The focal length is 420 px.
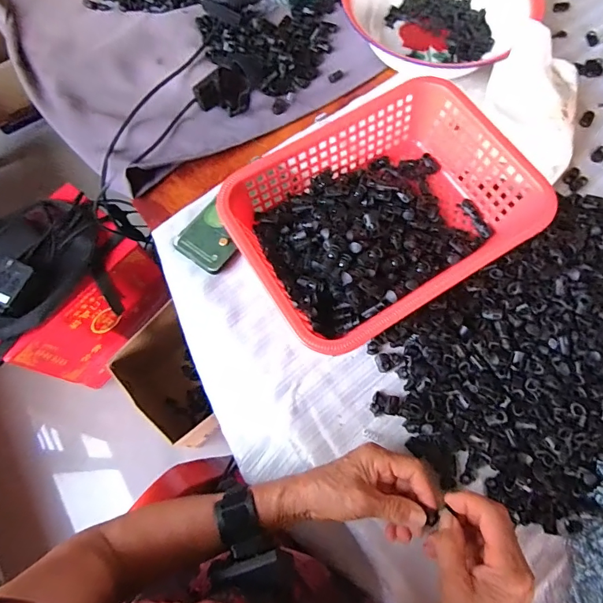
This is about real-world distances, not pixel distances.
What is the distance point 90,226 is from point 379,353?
1.880 feet

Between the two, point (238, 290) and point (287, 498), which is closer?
point (287, 498)

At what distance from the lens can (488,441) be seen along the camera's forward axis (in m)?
0.40

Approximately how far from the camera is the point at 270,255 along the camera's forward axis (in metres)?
0.44

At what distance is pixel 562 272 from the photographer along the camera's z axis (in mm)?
426

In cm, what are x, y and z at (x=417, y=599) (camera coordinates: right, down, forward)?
(10.3, 26.6, 37.3)

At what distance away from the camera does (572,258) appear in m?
0.44

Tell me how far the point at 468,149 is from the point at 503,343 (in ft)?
0.74

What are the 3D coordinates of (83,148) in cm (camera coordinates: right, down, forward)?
(-29.3, -20.6, 56.2)

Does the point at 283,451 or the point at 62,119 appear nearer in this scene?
the point at 283,451

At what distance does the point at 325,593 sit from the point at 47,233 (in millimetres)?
697

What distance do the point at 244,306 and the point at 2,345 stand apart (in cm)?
46.1

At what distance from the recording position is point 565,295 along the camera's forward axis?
417 mm

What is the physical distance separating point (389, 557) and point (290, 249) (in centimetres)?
31.2

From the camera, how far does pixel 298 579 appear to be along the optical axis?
1.289 ft

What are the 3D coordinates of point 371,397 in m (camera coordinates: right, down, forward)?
(0.073, 0.100, 0.436)

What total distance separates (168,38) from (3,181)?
0.74 m

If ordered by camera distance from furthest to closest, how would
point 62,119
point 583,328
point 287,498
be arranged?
1. point 62,119
2. point 583,328
3. point 287,498

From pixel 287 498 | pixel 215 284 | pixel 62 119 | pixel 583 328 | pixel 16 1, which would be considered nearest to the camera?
pixel 287 498

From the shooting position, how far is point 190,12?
0.61m

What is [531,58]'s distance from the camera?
1.617 feet

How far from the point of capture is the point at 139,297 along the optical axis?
2.804 ft

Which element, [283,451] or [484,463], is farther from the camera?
[283,451]
